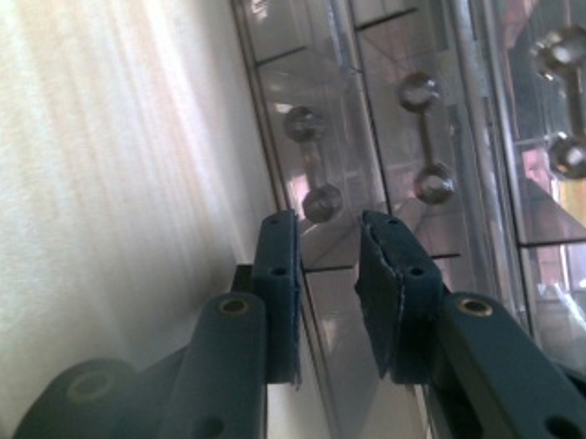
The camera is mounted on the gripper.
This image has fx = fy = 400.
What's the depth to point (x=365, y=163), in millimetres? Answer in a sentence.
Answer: The distance from the camera to point (x=365, y=163) is 121mm.
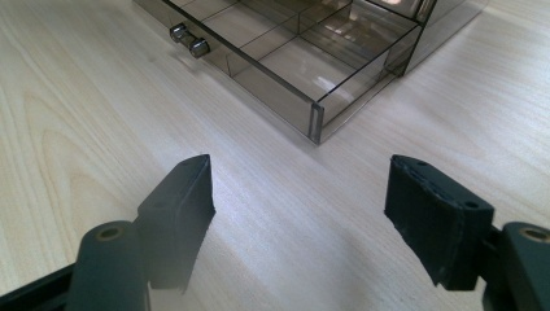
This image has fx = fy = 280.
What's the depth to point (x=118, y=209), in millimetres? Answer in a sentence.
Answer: The distance from the camera to point (x=118, y=209) is 133mm.
